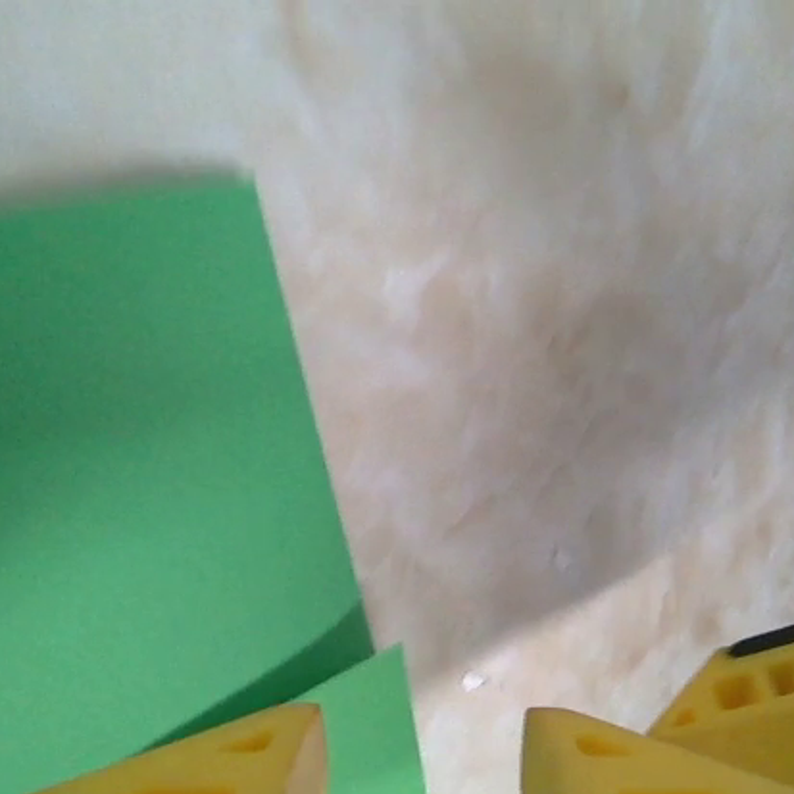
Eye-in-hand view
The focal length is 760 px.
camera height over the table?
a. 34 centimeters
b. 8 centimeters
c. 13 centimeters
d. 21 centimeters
c
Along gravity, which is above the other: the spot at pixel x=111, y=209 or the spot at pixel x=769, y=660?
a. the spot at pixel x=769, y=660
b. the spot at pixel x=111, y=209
a
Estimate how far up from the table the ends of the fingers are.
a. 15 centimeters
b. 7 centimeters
b
